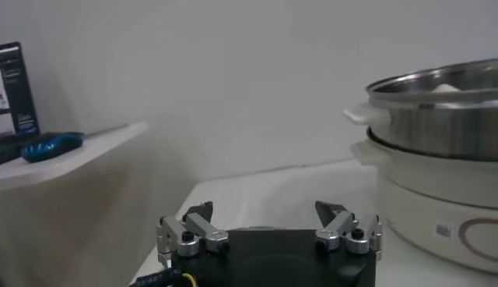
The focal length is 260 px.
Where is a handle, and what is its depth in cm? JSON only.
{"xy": [366, 115], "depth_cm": 34.7}
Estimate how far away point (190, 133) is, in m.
0.72
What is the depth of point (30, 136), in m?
0.65
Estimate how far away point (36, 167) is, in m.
0.37
